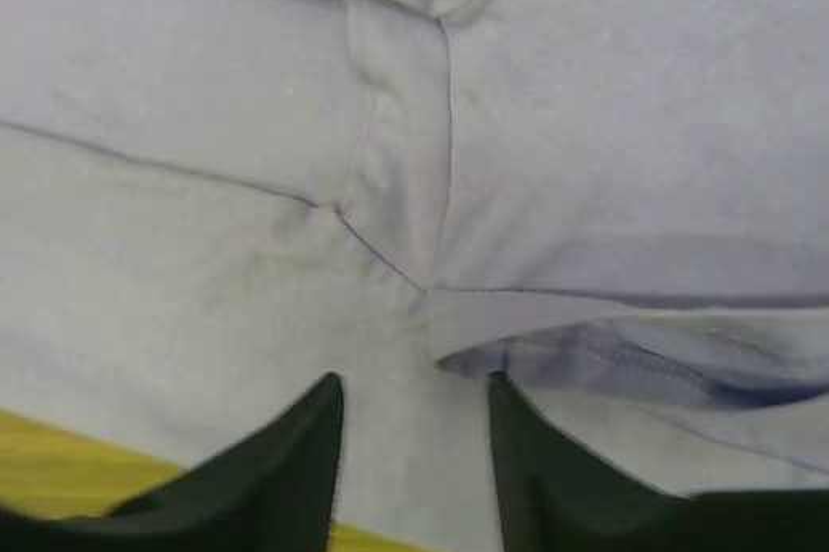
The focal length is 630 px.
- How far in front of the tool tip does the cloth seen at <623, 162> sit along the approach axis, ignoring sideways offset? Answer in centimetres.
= 5.3
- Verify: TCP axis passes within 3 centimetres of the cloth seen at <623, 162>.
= no
